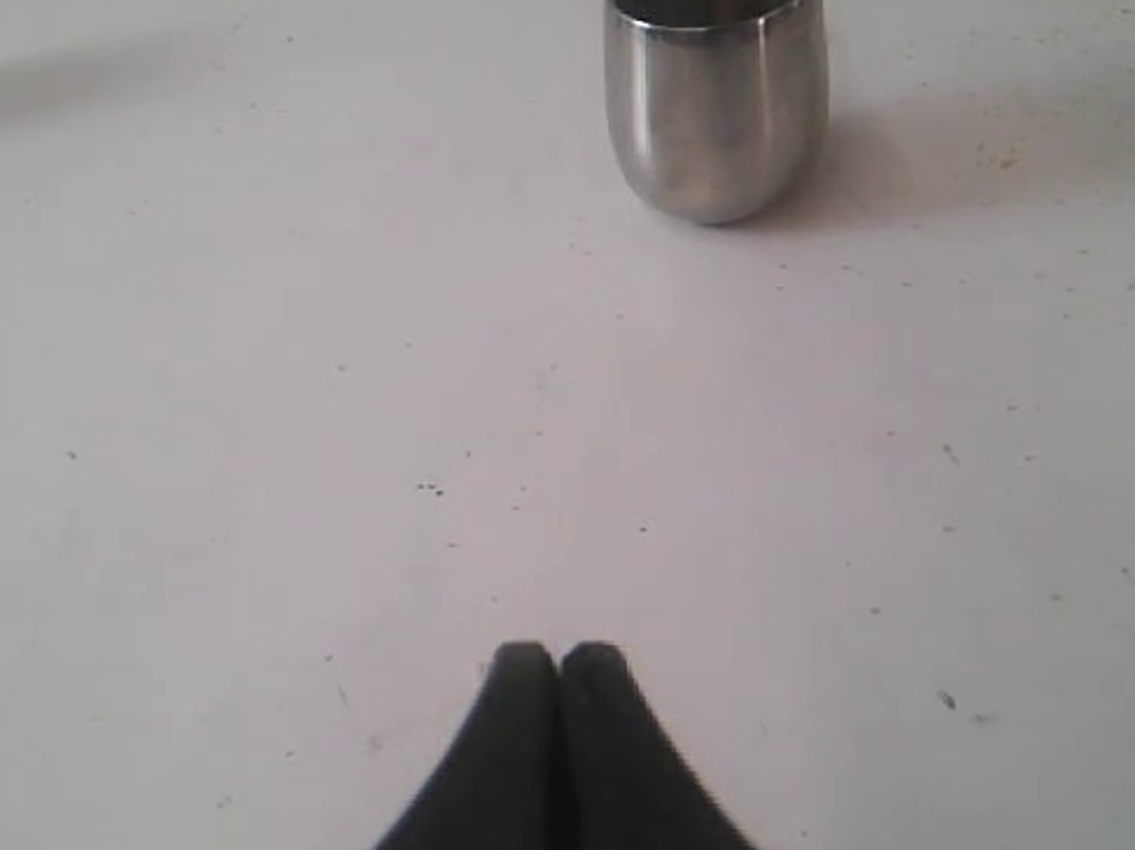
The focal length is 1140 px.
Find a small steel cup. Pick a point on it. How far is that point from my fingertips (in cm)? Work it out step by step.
Where the fingertips would meet: at (557, 726), depth ≈ 12.0 cm
Small steel cup: at (716, 73), depth ≈ 41.0 cm
Ahead = object depth − fingertip depth = 41.0 − 12.0 = 29.0 cm
Right of the fingertips ≈ 6.1 cm
Down from the fingertips ≈ -15.6 cm
Total distance = √(ahead² + right² + down²) = √(29.0² + 6.1² + (-15.6)²) = 33.5 cm
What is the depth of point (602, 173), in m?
0.503
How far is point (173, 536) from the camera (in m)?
0.366
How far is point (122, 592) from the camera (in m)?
0.350
